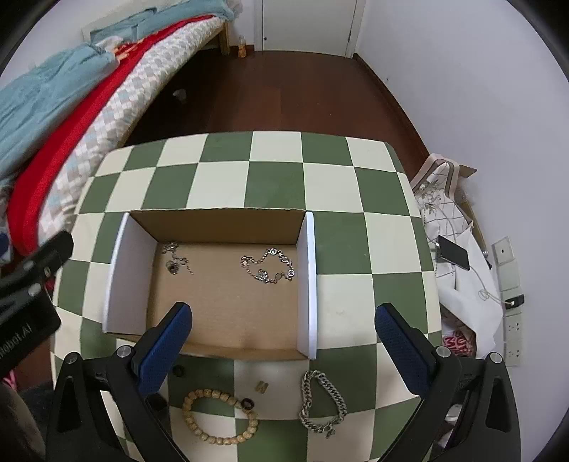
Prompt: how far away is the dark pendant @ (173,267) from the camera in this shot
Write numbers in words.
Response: Twenty-two centimetres.

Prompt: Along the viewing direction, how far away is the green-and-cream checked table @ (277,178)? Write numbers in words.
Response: Twenty-eight centimetres.

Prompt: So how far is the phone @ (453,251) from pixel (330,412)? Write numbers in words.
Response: Fifty-eight centimetres.

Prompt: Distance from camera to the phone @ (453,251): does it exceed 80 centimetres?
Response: No.

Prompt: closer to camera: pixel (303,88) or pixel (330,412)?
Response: Pixel (330,412).

